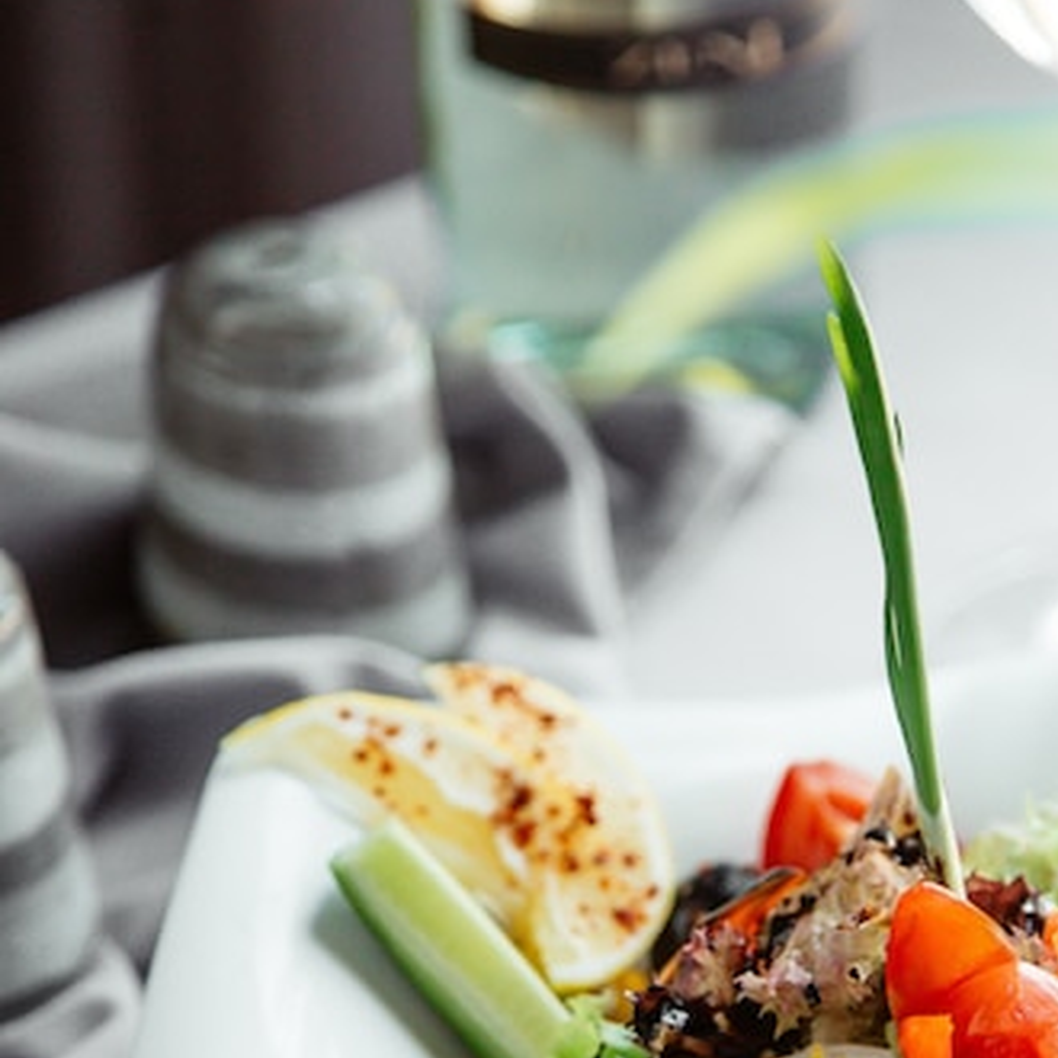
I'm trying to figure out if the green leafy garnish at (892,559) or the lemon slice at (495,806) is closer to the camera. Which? The green leafy garnish
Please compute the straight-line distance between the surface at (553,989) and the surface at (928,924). 0.098 m
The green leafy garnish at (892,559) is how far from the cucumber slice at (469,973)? 0.128 m
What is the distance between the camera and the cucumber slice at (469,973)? 0.746 m
